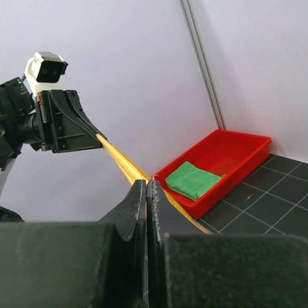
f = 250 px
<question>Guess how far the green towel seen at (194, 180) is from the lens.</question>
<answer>around 0.997m</answer>
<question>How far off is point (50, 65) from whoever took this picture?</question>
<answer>around 0.393m</answer>
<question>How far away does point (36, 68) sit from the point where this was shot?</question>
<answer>around 0.390m</answer>
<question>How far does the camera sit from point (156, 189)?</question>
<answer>around 0.121m</answer>
